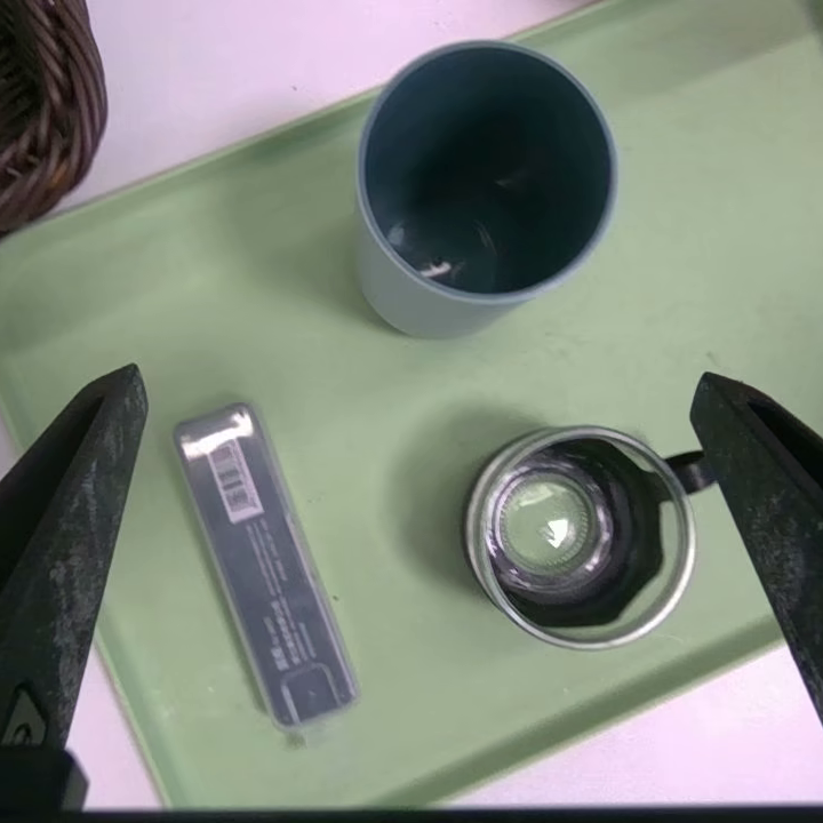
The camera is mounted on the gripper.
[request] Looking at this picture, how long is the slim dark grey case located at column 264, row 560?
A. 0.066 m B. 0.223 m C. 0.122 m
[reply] C. 0.122 m
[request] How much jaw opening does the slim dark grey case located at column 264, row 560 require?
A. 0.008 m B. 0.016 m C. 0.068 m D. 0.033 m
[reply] D. 0.033 m
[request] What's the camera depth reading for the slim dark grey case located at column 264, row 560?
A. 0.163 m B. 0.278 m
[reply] B. 0.278 m
